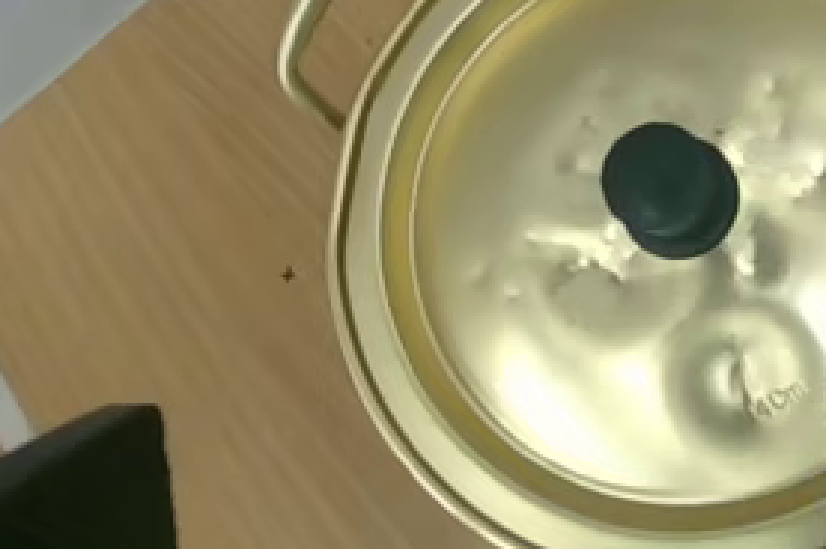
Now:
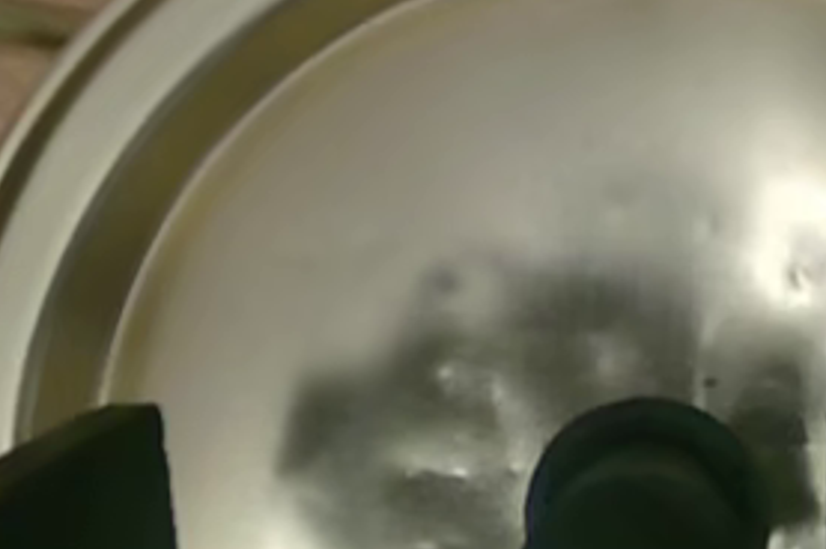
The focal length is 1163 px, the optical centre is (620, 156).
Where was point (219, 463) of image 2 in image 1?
[478, 166]
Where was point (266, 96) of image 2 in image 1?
out of view
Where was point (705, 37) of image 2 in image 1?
out of view
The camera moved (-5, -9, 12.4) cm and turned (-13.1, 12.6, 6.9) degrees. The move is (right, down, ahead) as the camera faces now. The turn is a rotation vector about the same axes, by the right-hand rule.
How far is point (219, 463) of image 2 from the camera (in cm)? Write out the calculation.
In image 1: (478, 166)
Lens distortion: small
Without the rotation = (478, 166) rotated by (13.1, -12.6, -6.9) degrees = (185, -76)
Shift in y = -76 - 463 = -539 px
Pixels from centre = -76 - 156 = -232 px
Depth = (focal length × move down - pixels from centre × move ahead) / shift = (1163 × (-9) - (-232) × 12.4) / (-539) = (-10467 - (-2876.8)) / (-539) = -7590.2 / (-539) = 14.1 cm
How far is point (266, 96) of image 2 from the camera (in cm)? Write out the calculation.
In image 1: out of view, so can't triangulate
Depth ≈ 14.2 cm
